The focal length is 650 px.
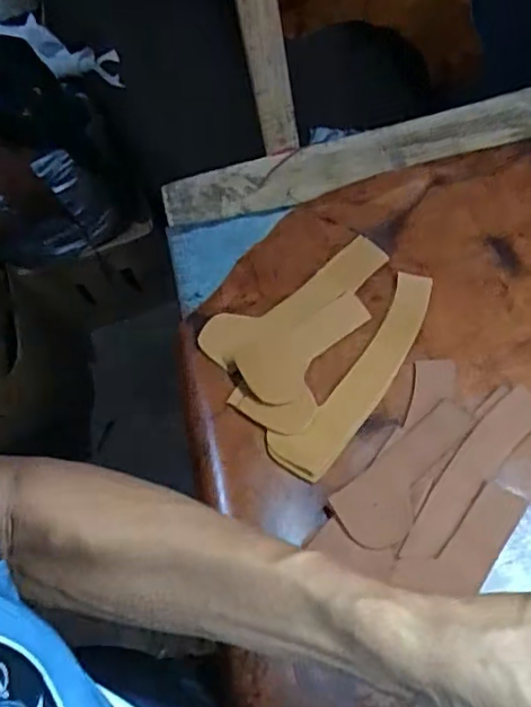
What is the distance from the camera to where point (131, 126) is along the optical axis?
58.33 inches

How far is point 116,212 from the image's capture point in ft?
4.896

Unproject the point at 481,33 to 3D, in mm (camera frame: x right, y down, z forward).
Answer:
(506, -749, 1457)

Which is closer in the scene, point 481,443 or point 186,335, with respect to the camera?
point 481,443

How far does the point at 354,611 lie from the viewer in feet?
0.898

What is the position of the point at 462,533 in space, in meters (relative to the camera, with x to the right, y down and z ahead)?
(0.145, 0.132, 0.476)

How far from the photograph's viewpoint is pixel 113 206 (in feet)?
4.857

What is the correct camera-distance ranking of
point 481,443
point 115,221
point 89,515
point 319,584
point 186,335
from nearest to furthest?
point 319,584 < point 89,515 < point 481,443 < point 186,335 < point 115,221

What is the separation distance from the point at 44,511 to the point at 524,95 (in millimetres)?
665

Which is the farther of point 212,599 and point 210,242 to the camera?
point 210,242

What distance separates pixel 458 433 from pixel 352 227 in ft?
0.781

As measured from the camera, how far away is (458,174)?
650 mm

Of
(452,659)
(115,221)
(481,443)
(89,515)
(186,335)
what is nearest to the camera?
(452,659)

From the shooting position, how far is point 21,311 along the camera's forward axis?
160.0cm

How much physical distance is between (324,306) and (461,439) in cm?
17.1

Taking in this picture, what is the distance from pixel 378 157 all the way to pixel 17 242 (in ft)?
3.312

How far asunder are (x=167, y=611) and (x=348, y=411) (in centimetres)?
25.6

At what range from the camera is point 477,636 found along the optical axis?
10.10 inches

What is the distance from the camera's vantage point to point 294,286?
2.006 feet

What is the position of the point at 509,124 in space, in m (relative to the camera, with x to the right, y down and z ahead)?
(0.268, -0.252, 0.691)

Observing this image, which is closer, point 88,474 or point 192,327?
point 88,474

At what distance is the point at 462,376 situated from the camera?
538 millimetres

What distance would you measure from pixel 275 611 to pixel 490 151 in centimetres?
54.2
